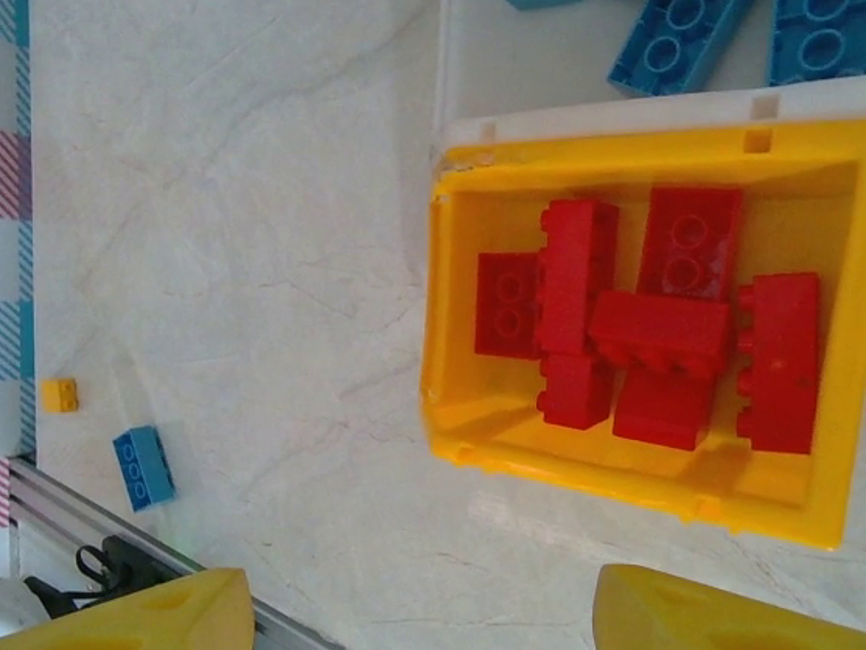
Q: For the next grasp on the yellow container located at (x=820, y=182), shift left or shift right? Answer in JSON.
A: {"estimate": "right"}
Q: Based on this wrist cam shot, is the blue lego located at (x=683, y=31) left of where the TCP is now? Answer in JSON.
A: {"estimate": false}
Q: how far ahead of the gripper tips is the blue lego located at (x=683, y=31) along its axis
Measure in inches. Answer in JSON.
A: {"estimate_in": 7.8}
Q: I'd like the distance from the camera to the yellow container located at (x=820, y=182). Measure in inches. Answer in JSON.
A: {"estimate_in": 7.7}
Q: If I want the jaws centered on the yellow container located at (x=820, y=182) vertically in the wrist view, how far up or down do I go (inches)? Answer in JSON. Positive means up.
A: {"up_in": 1.6}
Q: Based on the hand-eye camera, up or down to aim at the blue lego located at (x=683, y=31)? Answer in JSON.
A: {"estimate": "up"}
